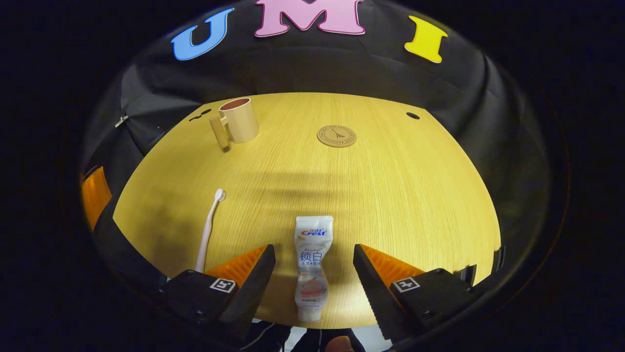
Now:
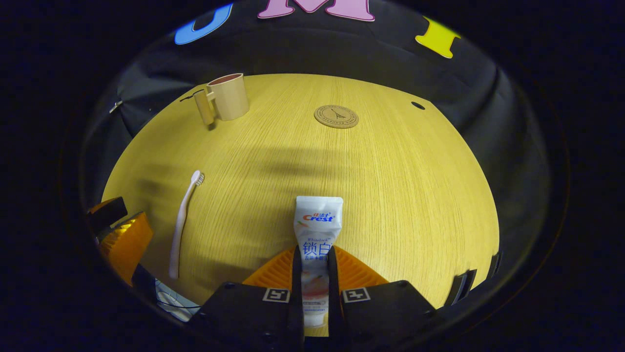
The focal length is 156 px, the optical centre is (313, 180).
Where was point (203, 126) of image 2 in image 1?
[218, 148]
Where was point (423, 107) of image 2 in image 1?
[417, 117]
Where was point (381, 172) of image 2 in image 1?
[377, 184]
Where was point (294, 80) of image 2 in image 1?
[296, 101]
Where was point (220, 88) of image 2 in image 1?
[232, 113]
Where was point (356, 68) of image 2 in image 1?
[352, 84]
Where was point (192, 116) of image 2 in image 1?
[204, 137]
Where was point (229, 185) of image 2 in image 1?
[249, 200]
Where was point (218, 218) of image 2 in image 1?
[242, 228]
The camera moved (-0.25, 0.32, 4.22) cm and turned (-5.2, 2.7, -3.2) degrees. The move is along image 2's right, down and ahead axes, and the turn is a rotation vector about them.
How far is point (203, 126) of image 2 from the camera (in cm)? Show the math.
Same point in image 1: (218, 148)
Lens distortion: too large to triangulate
Depth ≈ 26.2 cm
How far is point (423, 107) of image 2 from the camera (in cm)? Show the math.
Same point in image 1: (417, 117)
Lens distortion: too large to triangulate
Depth ≈ 38.4 cm
